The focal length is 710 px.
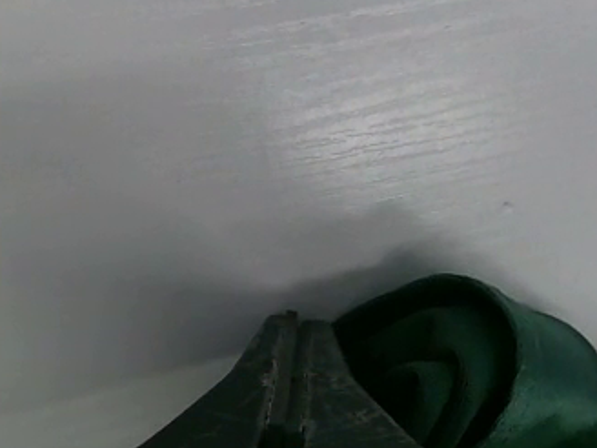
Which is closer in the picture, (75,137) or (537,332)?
(75,137)

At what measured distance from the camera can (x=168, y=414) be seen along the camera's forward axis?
15.0 cm

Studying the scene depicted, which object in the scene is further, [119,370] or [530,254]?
[530,254]

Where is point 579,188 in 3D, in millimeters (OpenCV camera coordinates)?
(64, -8, 158)

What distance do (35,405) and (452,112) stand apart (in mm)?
99

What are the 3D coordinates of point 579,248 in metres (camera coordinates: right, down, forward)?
(0.067, 0.006, 0.168)

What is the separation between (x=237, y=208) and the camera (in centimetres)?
13.3

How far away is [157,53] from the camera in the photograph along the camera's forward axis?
11.6cm

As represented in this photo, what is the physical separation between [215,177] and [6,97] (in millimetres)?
36

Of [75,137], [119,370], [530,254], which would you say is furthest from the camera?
[530,254]

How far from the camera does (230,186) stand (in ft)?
0.429

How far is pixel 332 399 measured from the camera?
0.313 ft

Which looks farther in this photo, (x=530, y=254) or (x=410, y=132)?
(x=530, y=254)

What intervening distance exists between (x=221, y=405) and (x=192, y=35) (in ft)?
0.193

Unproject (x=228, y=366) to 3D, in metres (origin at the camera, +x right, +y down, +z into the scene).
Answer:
(-0.015, 0.030, 0.150)

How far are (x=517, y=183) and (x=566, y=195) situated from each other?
0.015 m

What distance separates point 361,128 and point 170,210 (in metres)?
0.038

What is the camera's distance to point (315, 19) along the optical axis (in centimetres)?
12.1

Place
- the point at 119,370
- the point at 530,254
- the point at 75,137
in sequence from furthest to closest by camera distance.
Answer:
the point at 530,254, the point at 119,370, the point at 75,137

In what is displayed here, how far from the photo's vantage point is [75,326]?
0.439ft

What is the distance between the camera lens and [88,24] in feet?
0.363

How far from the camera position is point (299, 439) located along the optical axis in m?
0.082
